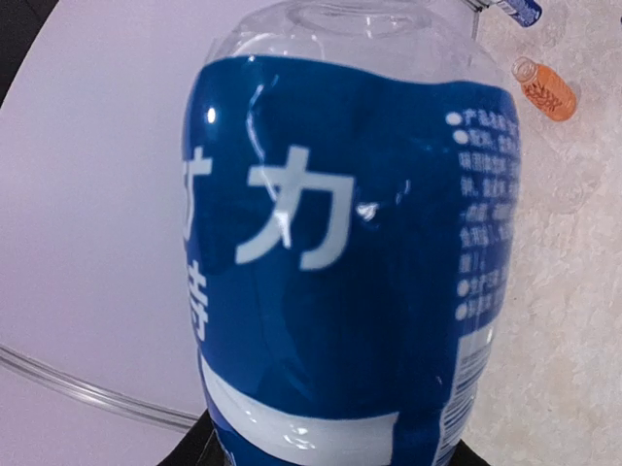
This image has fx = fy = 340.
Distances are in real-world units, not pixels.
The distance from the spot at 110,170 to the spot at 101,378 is 40 centimetres.
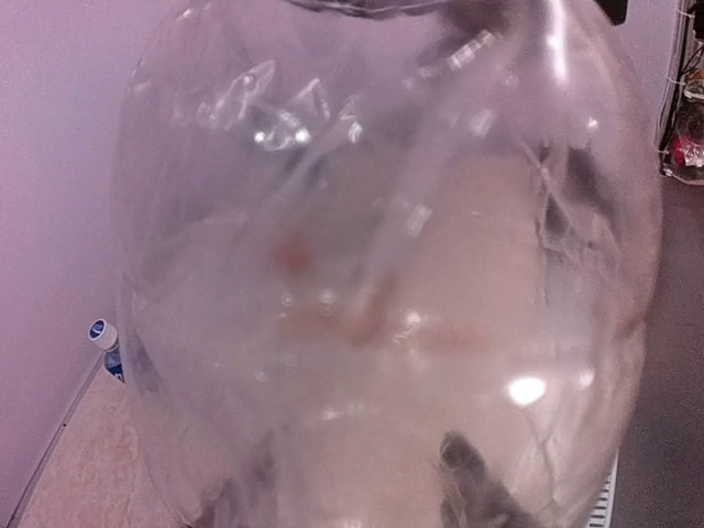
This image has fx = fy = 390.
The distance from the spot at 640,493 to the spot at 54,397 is 92 centimetres.
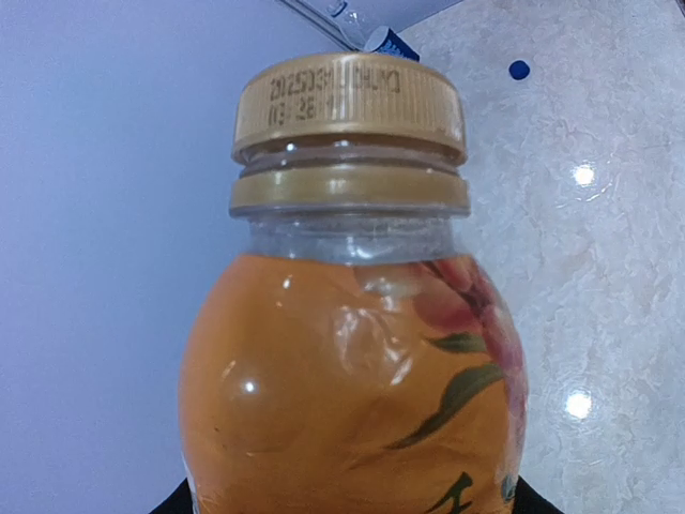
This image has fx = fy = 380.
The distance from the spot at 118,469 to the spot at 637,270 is 78 centimetres.
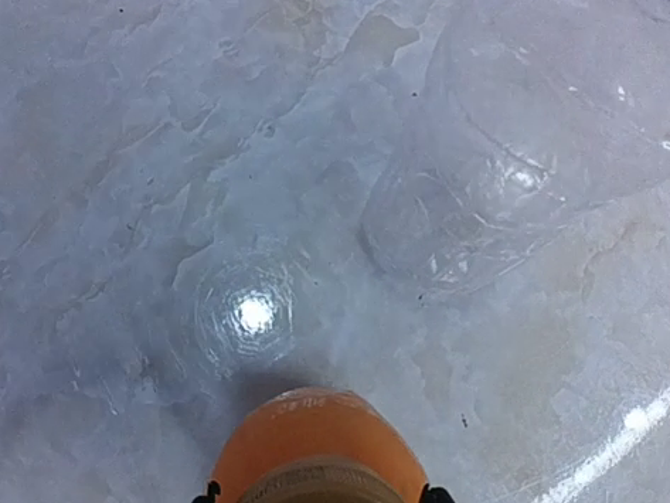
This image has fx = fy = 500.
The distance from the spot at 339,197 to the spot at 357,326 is 6 centimetres.
